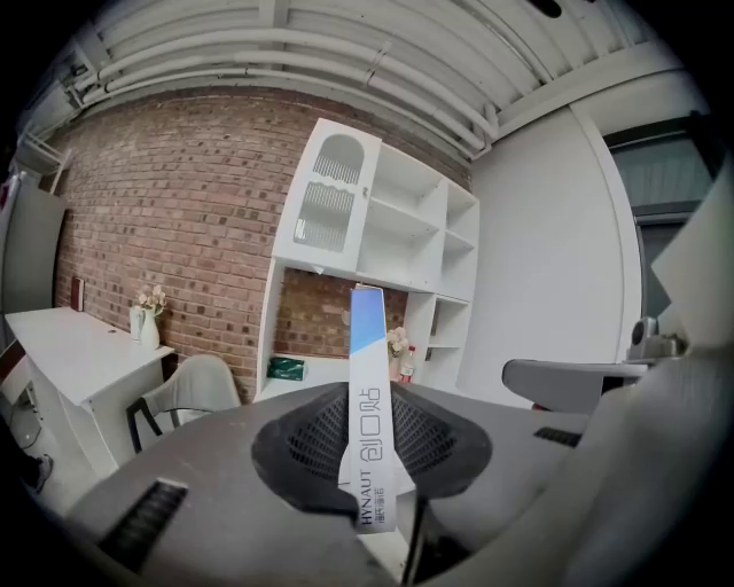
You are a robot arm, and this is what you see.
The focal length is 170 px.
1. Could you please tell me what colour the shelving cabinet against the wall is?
The shelving cabinet is white.
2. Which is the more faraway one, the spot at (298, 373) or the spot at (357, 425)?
The spot at (298, 373)
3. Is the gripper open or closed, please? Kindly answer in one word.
Closed
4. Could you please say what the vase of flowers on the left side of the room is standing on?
The vase of flowers is standing on a table.
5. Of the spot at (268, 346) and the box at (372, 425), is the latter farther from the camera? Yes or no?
No
